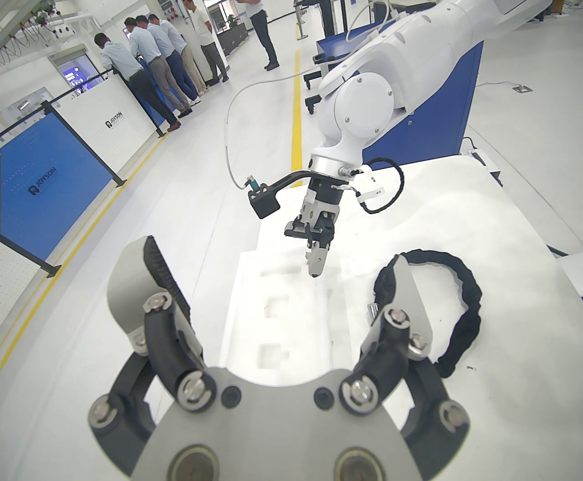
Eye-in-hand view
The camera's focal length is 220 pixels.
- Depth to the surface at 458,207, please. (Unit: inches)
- approx. 18.6 inches
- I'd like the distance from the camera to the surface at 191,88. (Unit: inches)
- approx. 169.4 inches
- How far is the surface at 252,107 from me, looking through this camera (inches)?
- approx. 128.4 inches
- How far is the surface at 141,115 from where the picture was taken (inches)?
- approx. 134.0 inches
